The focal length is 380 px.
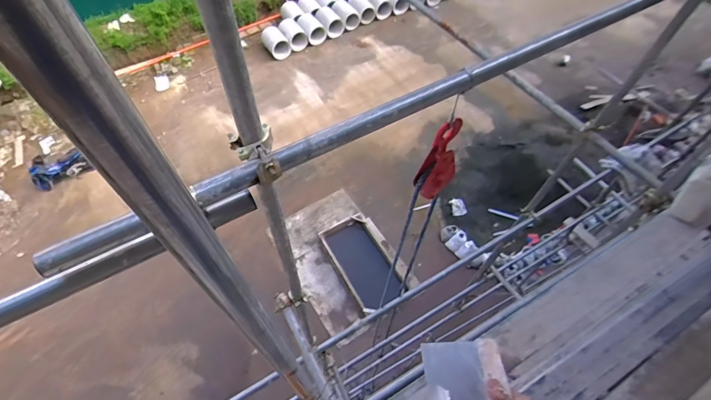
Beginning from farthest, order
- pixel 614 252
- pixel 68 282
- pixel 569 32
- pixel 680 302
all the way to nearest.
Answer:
pixel 614 252
pixel 680 302
pixel 569 32
pixel 68 282

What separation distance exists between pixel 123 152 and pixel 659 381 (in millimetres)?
1884

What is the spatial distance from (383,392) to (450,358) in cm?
94.1

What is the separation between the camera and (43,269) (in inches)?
24.65

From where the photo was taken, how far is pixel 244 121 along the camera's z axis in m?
0.71

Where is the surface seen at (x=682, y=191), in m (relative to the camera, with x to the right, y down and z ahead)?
(1.503, -0.037, 1.768)

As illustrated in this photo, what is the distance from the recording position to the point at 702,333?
5.036ft

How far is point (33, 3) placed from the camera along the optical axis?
0.614 ft

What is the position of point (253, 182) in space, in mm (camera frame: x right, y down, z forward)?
(-201, -35, 764)

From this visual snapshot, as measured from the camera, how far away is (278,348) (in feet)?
2.35

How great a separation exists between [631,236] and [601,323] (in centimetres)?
55.8

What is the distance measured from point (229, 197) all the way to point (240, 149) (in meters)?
0.10

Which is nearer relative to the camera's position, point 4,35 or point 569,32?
point 4,35

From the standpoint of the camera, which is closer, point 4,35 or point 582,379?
point 4,35

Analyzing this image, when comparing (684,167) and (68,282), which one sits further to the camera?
(684,167)

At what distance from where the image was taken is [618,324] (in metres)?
1.49

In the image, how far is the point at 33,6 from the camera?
0.619ft

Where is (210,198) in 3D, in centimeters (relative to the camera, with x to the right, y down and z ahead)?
(-27.0, -0.3, 71.6)

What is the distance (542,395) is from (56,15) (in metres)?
1.65

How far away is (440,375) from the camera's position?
581mm

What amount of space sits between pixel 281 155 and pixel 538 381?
4.173 ft

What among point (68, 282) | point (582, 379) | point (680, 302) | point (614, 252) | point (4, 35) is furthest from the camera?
point (614, 252)

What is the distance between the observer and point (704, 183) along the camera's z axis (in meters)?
1.72
